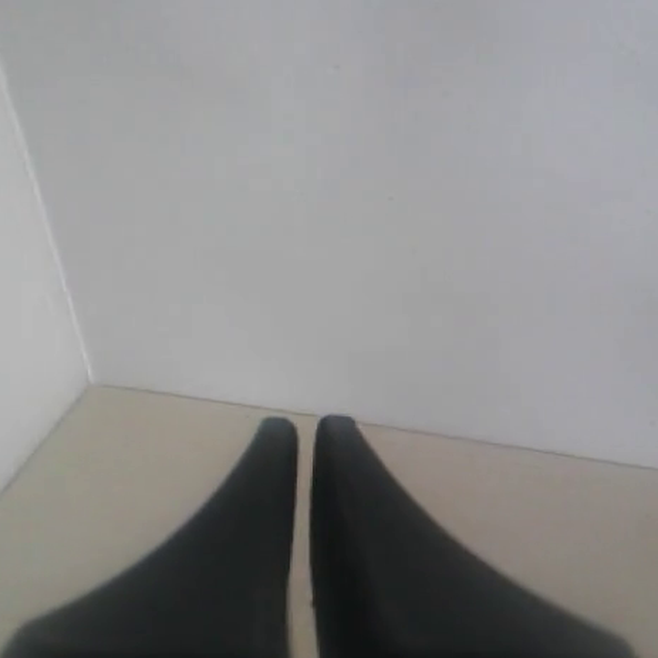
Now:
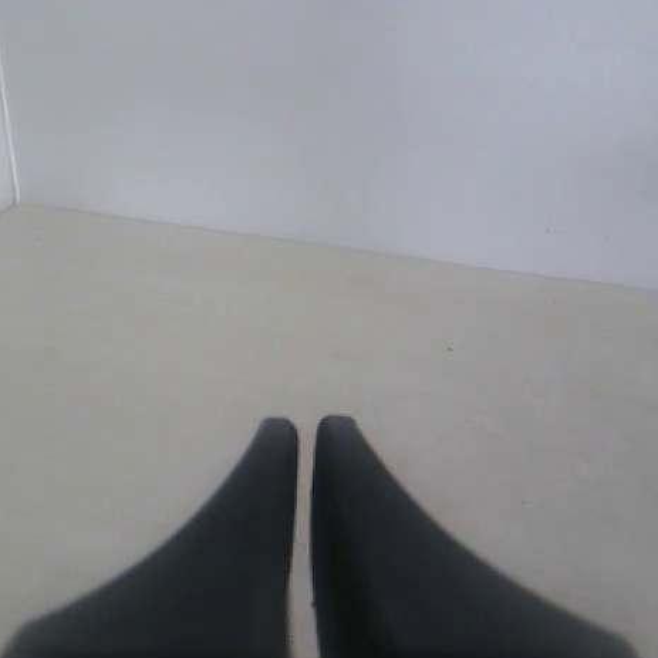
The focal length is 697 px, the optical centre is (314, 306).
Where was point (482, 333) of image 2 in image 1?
[598, 584]
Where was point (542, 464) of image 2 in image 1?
out of view
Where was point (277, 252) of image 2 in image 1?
hidden
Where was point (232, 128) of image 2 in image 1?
[308, 330]
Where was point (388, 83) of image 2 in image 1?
[474, 295]
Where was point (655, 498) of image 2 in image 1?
out of view
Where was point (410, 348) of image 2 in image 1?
hidden
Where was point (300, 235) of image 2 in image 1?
[386, 422]
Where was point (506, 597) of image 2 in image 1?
on the gripper
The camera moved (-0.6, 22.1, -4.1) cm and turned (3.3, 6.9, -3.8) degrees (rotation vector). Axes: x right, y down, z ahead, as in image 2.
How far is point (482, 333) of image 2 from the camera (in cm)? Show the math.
In image 1: (598, 584)
Lens distortion: small
Without the rotation = (598, 584) rotated by (-3.3, -6.9, 3.8) degrees = (490, 635)
Disparity in y = 635 - 333 = 302 px
Pixels from centre = 635 - 306 = 329 px
Depth = (focal length × move down - pixels from centre × move ahead) / disparity = (697 × 22.1 - 329 × (-4.1)) / 302 = (15403.7 - (-1348.9)) / 302 = 16752.6 / 302 = 55.5 cm
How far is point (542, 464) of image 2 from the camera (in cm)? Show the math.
In image 1: out of view, so can't triangulate
Depth by eye ≈ 42.4 cm
